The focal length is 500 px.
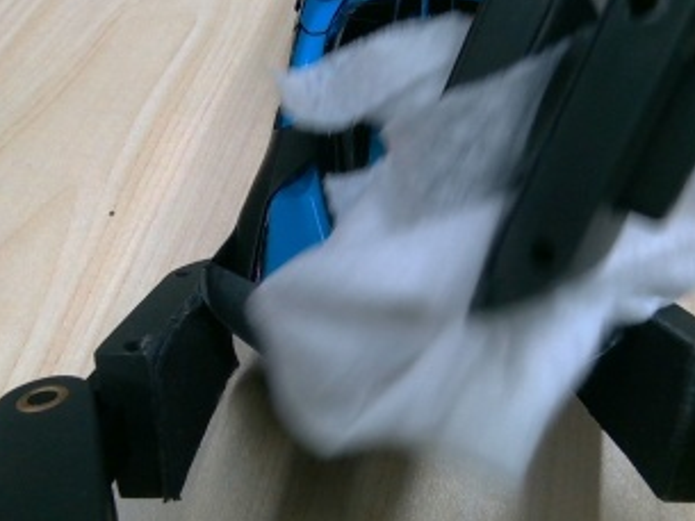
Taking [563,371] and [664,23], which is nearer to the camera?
[664,23]

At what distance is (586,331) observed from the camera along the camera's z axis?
0.064 m

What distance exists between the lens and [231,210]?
129 millimetres

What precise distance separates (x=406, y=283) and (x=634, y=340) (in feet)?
0.132

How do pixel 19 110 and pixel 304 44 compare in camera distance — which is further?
pixel 19 110

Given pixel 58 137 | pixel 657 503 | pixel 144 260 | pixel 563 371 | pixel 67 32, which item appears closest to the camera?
pixel 563 371

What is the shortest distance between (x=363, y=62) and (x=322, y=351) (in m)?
0.045

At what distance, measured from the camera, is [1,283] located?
12.4cm

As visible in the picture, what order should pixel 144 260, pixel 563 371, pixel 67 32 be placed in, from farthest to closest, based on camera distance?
pixel 67 32, pixel 144 260, pixel 563 371

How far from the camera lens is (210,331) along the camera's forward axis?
81 mm

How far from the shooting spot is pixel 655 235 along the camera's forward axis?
63 millimetres

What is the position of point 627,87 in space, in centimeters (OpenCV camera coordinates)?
(2.5, -1.5, 4.3)

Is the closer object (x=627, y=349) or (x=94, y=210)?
(x=627, y=349)

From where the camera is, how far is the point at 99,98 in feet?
0.496

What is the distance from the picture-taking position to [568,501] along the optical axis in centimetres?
9.4

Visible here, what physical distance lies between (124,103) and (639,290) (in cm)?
14.5

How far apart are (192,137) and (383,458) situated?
0.329ft

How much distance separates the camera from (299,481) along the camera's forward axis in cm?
9.9

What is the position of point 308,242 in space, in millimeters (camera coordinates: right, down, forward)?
(-6, -3, 80)

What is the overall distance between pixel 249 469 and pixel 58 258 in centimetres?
7.4

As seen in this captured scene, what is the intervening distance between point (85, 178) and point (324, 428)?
0.369ft

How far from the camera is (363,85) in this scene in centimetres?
7.5

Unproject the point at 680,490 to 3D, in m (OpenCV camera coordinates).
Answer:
(0.045, 0.031, 0.066)
